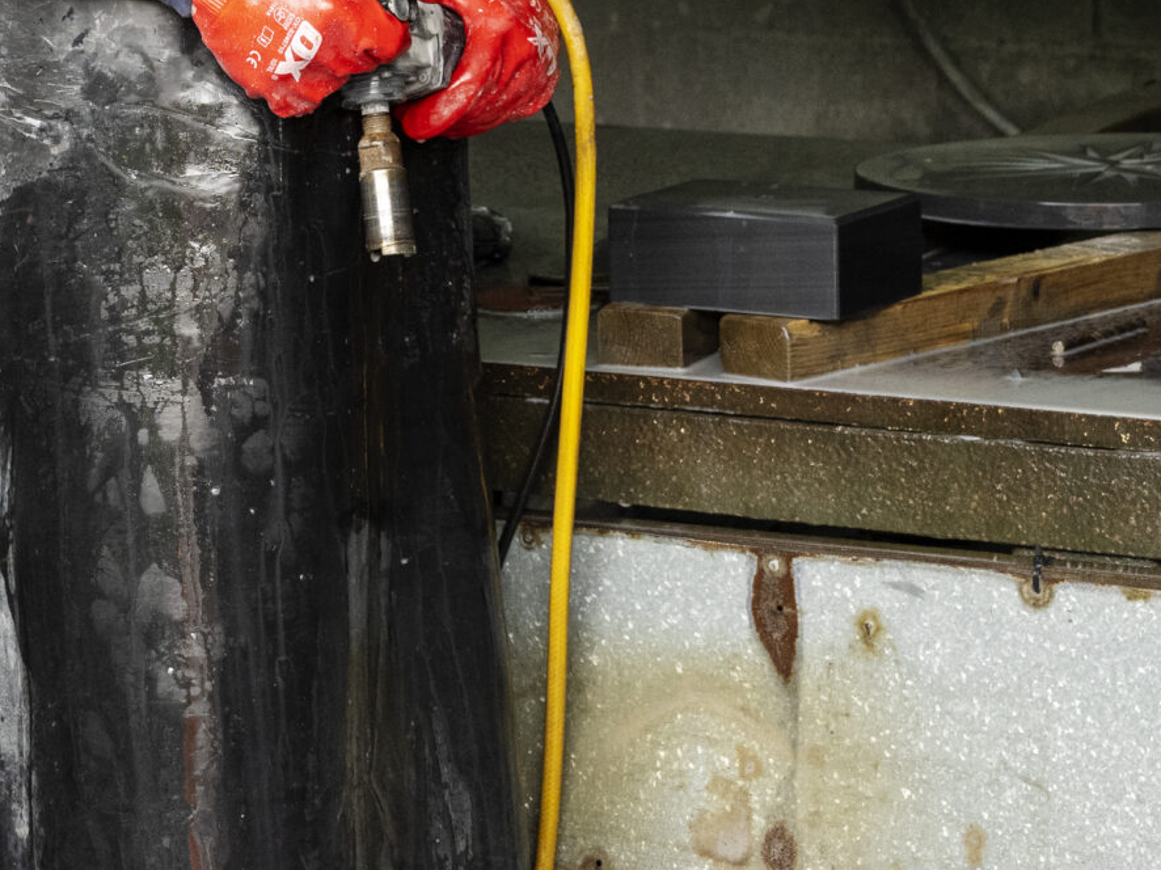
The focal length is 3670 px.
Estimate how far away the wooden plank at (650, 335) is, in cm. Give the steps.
Opposite edges: (595, 332), (719, 341)
Physical size ~ 8.5 cm
Apparent size = sqrt((719 - 595)**2 + (341 - 332)**2) = 124 px
Distance from the camera = focal length * physical size / apparent size = 3670 * 8.5 / 124 = 251.6 cm
